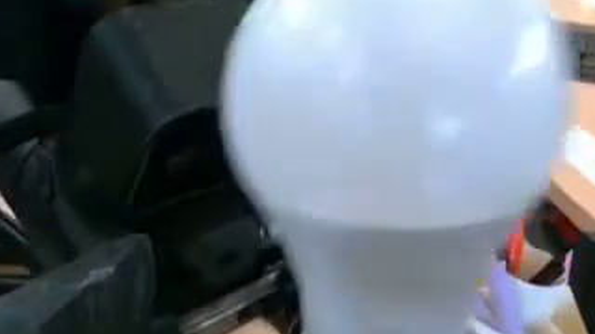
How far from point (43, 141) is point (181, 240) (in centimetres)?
6.0

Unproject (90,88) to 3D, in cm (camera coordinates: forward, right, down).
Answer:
(15.4, -5.2, -2.0)

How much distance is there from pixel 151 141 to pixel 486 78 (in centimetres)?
8.0

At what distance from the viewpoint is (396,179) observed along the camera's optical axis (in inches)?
3.58

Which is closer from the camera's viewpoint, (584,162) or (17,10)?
(17,10)

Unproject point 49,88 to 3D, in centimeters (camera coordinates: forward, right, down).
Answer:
(19.4, -7.9, -2.5)

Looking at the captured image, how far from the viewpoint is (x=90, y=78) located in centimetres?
15.3

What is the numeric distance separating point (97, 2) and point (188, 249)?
81 millimetres

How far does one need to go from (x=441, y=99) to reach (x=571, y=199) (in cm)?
75.5

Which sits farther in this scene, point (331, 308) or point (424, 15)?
point (331, 308)

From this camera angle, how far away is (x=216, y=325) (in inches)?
6.65

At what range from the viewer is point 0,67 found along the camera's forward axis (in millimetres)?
193

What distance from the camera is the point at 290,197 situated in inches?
3.83

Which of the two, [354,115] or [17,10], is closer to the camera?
[354,115]

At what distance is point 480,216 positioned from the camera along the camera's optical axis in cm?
9.3

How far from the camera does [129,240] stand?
10.2cm

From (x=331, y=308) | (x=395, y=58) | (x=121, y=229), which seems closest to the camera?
(x=395, y=58)

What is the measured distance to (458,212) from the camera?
0.093 metres

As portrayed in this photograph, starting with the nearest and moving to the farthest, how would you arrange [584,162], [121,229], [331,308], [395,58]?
1. [395,58]
2. [331,308]
3. [121,229]
4. [584,162]

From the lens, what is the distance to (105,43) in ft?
0.481

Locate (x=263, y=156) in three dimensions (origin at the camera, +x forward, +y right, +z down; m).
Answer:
(0.098, -0.005, -0.002)

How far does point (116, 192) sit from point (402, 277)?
8.4 cm
